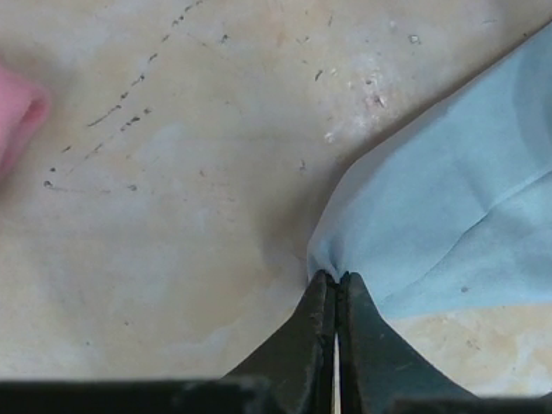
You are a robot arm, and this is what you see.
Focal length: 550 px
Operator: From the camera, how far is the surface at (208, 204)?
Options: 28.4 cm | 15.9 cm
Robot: 15.9 cm
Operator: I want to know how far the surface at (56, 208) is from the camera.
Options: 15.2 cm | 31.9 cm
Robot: 15.2 cm
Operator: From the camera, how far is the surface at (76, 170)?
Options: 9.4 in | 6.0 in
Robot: 6.0 in
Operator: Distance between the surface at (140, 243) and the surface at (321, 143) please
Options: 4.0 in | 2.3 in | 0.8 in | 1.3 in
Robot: 2.3 in
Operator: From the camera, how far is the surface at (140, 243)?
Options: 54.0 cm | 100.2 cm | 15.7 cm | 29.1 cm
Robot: 15.7 cm
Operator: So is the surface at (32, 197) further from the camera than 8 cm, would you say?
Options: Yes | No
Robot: Yes
